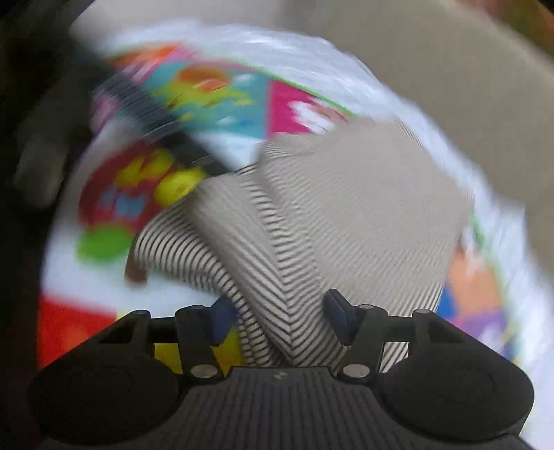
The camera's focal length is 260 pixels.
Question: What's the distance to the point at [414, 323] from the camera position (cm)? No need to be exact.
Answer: Close to 8 cm.

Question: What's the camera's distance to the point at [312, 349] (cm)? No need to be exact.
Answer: It's 12 cm away.

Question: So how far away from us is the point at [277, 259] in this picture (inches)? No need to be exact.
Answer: About 5 in from the camera.

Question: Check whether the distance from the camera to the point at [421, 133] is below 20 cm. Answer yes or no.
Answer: No.

